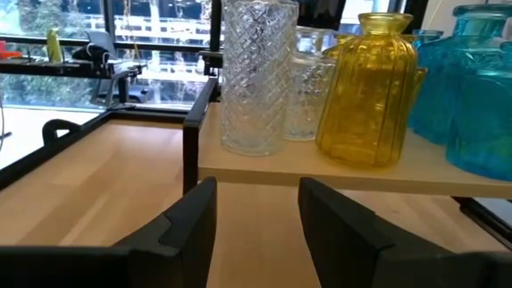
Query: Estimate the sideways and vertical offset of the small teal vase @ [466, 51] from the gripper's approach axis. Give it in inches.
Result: 7.9 in right, 1.6 in up.
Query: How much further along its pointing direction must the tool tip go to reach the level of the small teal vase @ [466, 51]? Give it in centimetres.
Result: Around 17.1 cm.
